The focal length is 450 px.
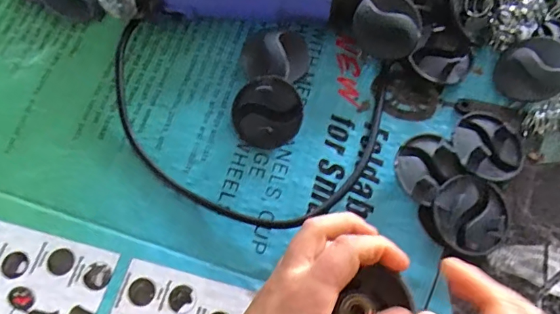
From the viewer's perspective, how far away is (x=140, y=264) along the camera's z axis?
323 mm

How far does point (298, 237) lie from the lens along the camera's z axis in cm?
27.5

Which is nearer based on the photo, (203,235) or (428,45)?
(203,235)

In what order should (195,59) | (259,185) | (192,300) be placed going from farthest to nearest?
1. (195,59)
2. (259,185)
3. (192,300)

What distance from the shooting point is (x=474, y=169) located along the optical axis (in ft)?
1.106

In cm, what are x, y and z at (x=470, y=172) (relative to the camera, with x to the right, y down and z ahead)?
(14.4, 1.1, 33.6)

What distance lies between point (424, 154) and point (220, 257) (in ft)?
0.562

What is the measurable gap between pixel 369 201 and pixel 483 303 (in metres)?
0.117

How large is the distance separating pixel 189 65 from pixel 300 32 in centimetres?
10.6

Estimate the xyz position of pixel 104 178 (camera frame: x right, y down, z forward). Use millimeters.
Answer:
(-136, 16, 345)

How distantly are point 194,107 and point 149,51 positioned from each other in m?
0.071

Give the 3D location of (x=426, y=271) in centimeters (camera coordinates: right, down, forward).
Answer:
(10.6, 8.3, 32.3)

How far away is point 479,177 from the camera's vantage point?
0.335m

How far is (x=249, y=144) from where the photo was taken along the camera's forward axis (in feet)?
1.168

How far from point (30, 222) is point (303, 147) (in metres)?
0.213

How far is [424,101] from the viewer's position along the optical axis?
0.377 m

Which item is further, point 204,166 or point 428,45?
point 428,45

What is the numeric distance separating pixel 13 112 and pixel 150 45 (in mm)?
124

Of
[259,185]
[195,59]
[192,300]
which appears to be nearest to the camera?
[192,300]

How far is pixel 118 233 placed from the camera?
1.092 ft

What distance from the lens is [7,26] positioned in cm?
40.0

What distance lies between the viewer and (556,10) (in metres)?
0.388

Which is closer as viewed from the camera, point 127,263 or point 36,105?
point 127,263
